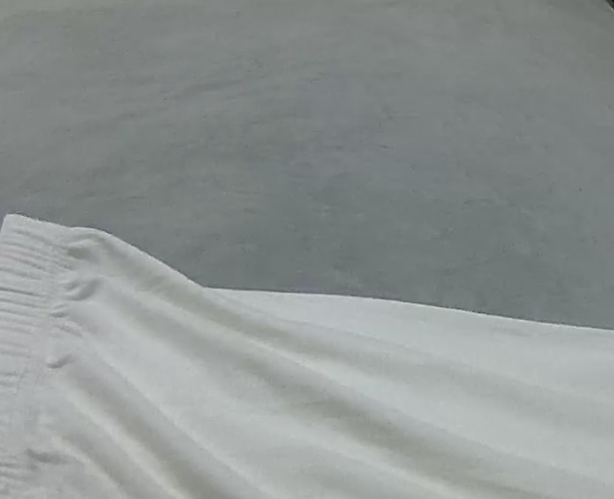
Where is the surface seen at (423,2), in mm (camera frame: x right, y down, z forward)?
(111, -267, 710)

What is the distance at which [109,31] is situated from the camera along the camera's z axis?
50.8cm

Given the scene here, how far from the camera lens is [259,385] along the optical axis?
17.6 centimetres

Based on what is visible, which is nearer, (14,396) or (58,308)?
(14,396)

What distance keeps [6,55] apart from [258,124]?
0.709 feet

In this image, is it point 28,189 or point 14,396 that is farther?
point 28,189

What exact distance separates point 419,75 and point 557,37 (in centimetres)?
30.4

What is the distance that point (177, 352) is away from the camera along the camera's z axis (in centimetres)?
18.2

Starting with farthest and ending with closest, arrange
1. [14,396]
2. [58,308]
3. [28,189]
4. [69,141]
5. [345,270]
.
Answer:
[69,141] → [28,189] → [345,270] → [58,308] → [14,396]

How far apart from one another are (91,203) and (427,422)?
0.588 ft

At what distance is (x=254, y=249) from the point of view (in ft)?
0.898

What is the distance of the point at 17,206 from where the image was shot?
28.8 cm

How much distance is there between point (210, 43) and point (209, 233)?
0.854 ft

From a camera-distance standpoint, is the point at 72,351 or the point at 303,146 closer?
the point at 72,351

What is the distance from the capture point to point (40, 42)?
47.8 cm

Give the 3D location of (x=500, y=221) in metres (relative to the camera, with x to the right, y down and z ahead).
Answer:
(0.089, -0.015, 0.322)

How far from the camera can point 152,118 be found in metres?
0.372

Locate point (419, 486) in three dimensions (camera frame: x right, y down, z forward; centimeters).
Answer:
(2.8, 5.9, 16.7)

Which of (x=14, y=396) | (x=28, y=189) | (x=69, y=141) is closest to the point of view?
(x=14, y=396)

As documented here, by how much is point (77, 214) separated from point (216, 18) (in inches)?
12.63

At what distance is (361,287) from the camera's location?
0.859 feet

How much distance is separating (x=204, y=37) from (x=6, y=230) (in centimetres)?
33.0

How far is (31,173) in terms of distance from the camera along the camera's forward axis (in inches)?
12.34
